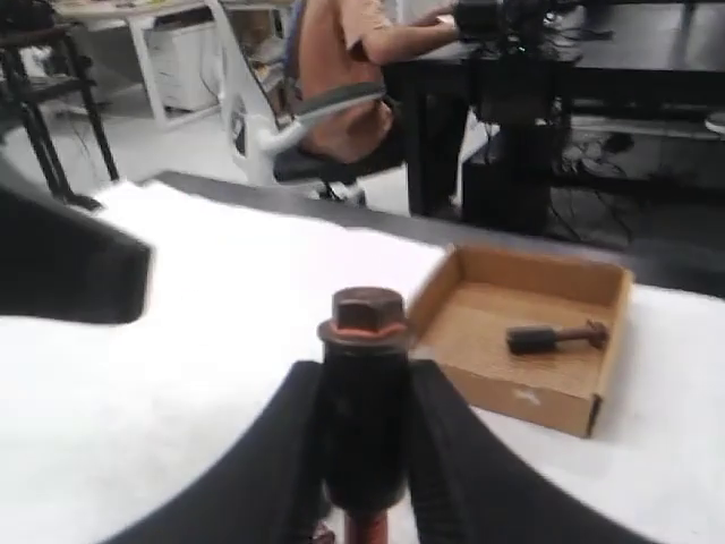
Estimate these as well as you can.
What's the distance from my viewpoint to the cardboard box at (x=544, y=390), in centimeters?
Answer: ~37cm
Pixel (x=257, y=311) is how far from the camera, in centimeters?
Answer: ~53cm
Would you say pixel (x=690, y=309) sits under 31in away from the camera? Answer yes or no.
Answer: Yes
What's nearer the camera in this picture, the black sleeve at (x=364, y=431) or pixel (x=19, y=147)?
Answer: The black sleeve at (x=364, y=431)
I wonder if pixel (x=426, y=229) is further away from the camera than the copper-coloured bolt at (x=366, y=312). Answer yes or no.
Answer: Yes
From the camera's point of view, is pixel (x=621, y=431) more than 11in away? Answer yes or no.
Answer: Yes
